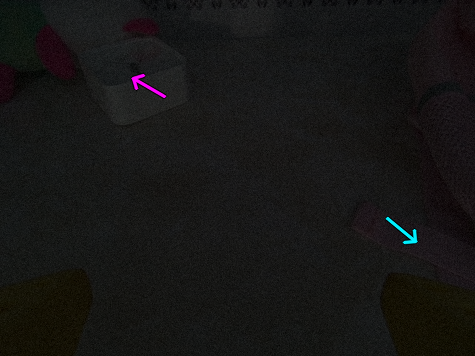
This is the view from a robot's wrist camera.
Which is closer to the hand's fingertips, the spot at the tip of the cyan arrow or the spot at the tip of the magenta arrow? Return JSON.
{"value": "spot at the tip of the cyan arrow"}
